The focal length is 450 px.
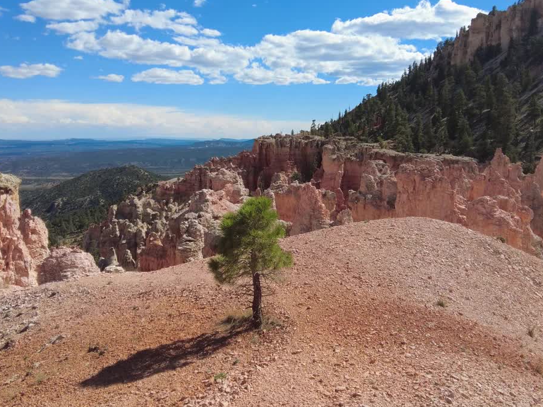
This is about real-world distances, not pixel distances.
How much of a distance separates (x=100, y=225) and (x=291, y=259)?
3918 centimetres

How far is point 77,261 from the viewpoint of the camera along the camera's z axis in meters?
18.0

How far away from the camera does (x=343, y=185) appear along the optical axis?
45764 mm

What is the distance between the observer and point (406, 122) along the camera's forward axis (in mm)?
71028

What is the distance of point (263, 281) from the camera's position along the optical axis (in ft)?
45.4

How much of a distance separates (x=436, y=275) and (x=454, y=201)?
10560 mm

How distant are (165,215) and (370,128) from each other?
43.7 metres

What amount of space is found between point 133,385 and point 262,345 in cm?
296

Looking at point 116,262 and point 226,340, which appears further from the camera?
point 116,262

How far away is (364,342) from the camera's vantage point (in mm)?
10548

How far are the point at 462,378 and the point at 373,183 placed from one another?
23.1 meters

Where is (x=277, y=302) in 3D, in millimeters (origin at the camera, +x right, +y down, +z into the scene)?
(161, 2730, 12516)

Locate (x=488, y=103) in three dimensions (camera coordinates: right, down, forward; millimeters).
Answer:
(34121, -15710, 70512)

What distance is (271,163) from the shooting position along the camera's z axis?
189 ft

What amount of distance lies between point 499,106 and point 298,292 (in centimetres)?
6314

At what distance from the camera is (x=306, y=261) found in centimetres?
1465

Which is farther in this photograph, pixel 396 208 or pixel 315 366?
pixel 396 208

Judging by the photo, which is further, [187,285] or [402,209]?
[402,209]

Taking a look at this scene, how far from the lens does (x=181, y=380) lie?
382 inches

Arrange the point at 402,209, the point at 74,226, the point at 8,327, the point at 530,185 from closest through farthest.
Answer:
the point at 8,327 → the point at 402,209 → the point at 530,185 → the point at 74,226

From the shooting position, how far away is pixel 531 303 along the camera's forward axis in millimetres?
13629

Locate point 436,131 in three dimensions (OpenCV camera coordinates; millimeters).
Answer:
(25096, -11010, 68443)

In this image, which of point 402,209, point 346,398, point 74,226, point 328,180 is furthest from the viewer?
point 74,226
